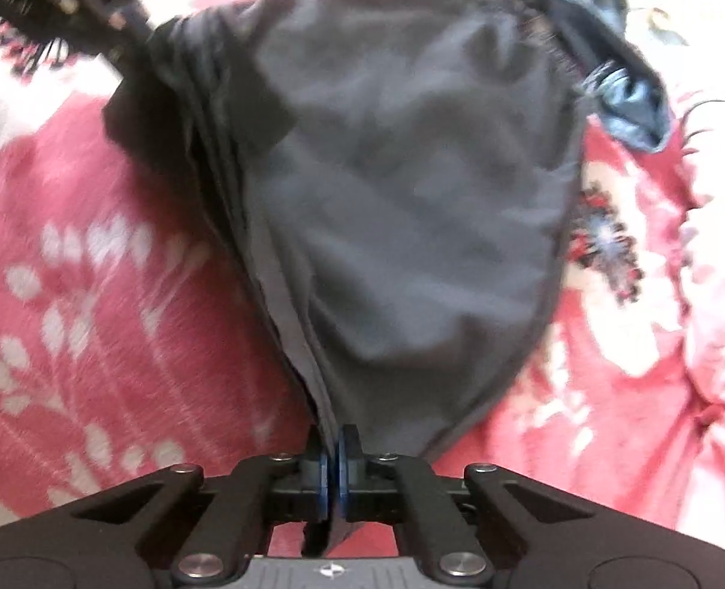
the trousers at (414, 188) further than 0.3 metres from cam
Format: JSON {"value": false}
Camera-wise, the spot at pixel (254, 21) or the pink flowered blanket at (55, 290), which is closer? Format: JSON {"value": "pink flowered blanket at (55, 290)"}
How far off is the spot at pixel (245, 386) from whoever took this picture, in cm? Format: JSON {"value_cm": 18.2}
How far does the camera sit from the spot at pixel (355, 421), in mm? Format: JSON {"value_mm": 181}
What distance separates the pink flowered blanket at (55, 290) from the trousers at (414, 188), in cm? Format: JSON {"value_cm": 19.5}
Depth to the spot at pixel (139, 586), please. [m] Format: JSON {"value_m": 0.044}
